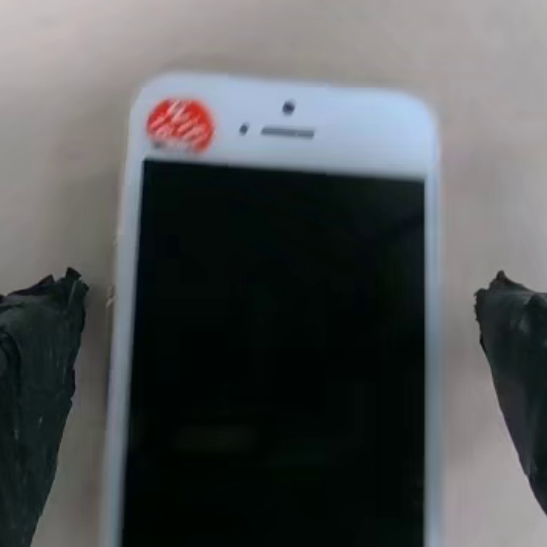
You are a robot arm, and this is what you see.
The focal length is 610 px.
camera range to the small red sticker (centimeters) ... 10.4
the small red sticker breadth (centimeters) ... 1.1
